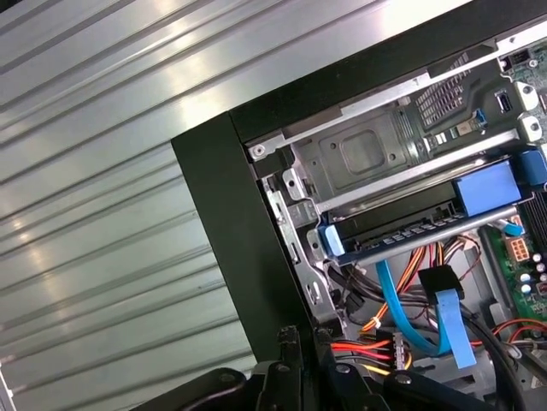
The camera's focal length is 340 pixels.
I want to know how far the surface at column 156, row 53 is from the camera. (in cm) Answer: Looks like 35.5 centimeters.
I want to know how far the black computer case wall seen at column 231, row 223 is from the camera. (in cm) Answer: Looks like 17.6 centimeters.
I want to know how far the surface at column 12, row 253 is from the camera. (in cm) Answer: Looks like 39.9 centimeters.
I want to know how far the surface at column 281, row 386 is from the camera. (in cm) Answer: Looks like 9.7 centimeters.
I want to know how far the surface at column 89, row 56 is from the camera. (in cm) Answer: Looks like 36.6 centimeters.
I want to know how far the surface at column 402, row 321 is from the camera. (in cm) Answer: Looks like 20.8 centimeters.
